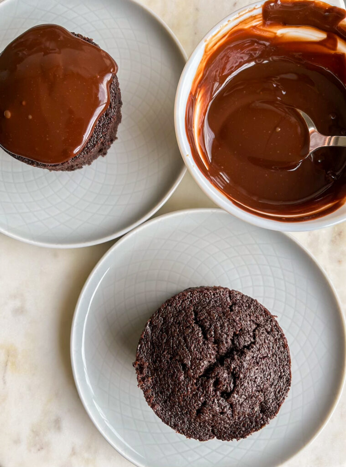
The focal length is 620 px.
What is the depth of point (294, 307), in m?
0.385
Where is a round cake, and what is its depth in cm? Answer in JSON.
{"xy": [213, 364], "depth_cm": 34.9}
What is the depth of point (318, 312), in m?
0.384
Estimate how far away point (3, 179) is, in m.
0.379
